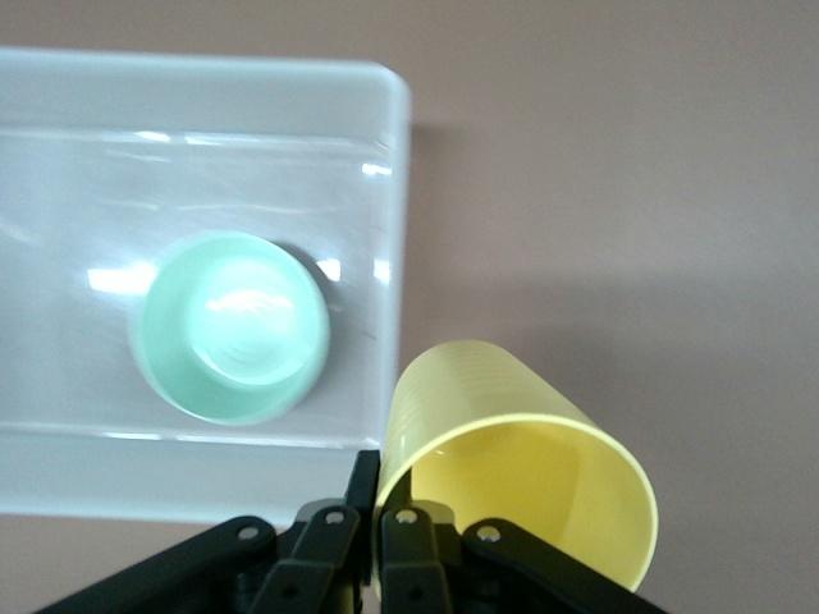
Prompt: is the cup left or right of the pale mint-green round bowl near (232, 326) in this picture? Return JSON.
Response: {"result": "right"}

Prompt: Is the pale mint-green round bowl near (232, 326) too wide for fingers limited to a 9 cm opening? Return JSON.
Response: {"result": true}

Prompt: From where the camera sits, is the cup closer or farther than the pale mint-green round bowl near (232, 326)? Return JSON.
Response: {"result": "closer"}

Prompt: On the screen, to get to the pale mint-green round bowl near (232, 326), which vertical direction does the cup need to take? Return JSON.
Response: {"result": "up"}

